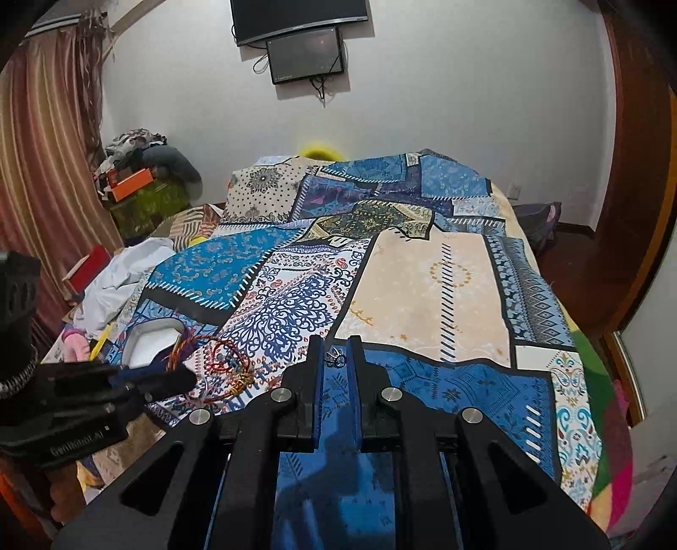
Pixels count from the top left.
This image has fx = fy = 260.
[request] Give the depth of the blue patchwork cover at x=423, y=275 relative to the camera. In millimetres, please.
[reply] 302 mm
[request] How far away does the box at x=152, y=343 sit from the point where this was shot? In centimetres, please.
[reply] 26.1 cm
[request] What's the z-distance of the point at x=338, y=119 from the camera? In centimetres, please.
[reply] 125.7 cm
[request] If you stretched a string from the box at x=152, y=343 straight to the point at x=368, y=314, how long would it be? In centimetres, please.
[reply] 25.8 cm
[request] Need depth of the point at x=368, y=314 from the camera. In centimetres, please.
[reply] 24.5 cm
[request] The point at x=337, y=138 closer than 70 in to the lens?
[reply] Yes
